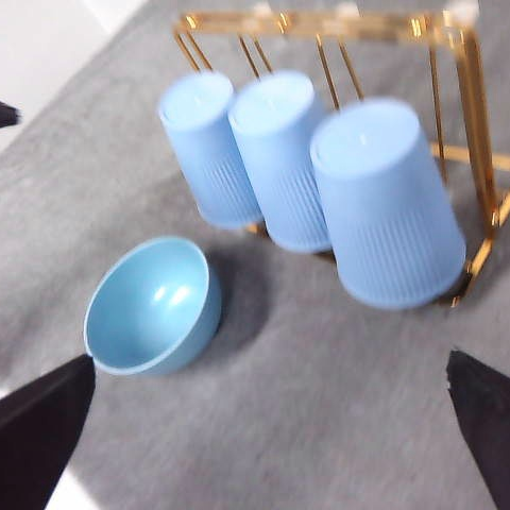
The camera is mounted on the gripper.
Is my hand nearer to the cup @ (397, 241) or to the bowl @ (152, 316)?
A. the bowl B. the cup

B. the cup

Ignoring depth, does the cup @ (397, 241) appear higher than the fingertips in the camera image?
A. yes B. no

A. yes

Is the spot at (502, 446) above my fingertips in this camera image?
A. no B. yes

A. no

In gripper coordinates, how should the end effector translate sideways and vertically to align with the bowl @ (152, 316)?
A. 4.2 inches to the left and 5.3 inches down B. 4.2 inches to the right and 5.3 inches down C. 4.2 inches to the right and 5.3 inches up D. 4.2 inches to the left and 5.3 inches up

A. 4.2 inches to the left and 5.3 inches down

